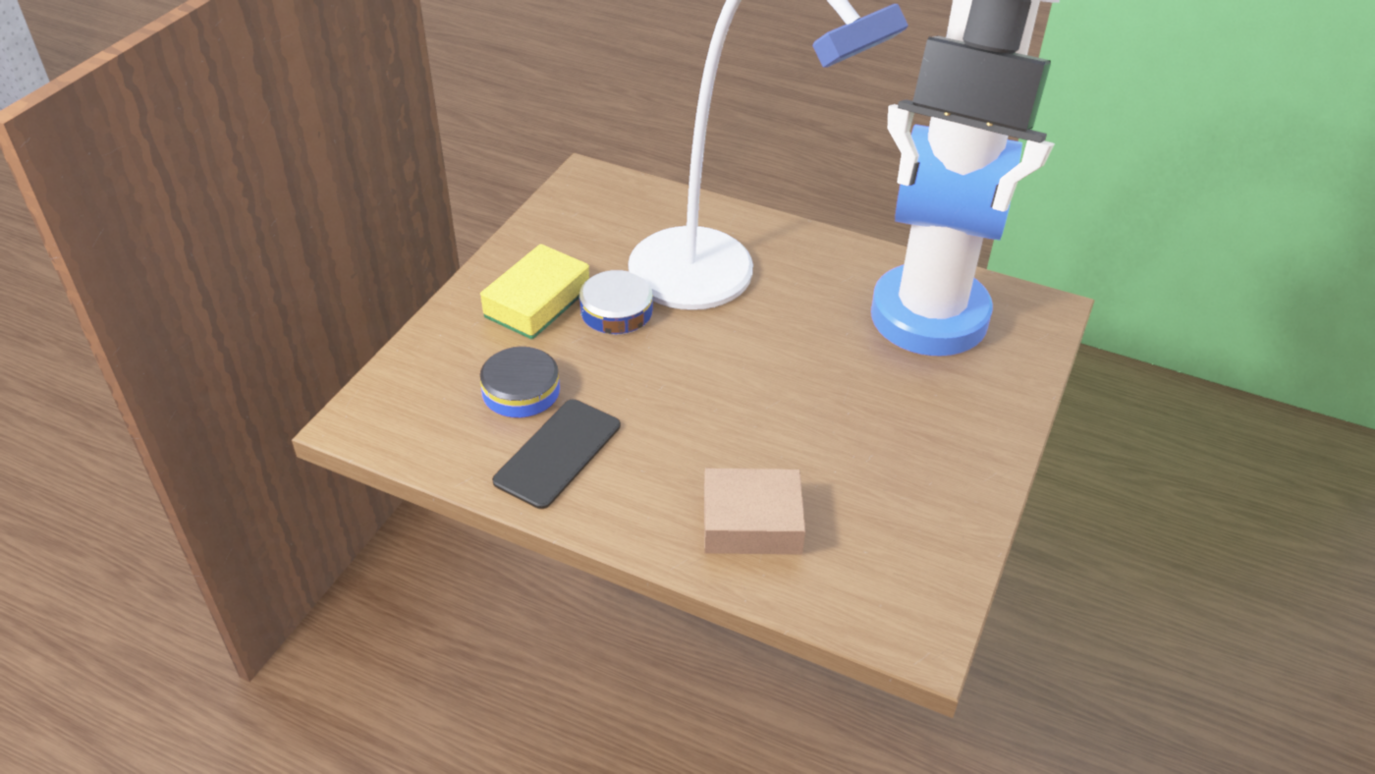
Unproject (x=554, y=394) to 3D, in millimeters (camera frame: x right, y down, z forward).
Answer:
(-145, 8, 1285)

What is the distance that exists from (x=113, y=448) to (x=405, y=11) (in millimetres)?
1006

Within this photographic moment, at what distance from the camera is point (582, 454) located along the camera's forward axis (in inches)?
48.52

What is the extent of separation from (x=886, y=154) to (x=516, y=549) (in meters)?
1.40

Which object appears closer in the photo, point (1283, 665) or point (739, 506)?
point (739, 506)

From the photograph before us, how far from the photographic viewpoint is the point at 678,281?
142.5 centimetres

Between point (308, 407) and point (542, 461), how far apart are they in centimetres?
59.0

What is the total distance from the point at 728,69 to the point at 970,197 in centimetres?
195.7

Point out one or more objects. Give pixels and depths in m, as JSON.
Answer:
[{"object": "sponge", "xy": [534, 292], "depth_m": 1.374}, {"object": "phone", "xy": [556, 454], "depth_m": 1.232}]

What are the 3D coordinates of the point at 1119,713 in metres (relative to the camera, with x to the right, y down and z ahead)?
(0.634, 0.480, 1.735)

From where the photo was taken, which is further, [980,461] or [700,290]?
[700,290]

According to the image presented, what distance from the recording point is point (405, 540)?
6.373ft

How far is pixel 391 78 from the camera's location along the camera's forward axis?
5.278ft

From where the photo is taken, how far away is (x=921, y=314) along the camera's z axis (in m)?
1.36

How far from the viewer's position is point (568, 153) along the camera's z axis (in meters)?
2.77

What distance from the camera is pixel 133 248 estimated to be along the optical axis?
1.28 meters

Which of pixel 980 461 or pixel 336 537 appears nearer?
pixel 980 461

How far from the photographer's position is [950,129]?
1.20 meters
